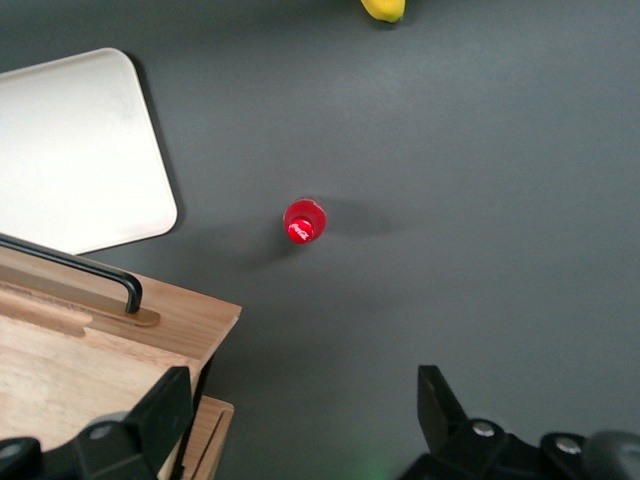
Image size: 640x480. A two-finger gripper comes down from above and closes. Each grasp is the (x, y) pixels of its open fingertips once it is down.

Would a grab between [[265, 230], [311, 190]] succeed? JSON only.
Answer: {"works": false, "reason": "slips"}

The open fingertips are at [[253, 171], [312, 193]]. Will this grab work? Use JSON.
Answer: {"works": false, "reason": "misses"}

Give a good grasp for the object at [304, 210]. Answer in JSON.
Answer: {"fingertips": [[285, 254], [321, 198]]}

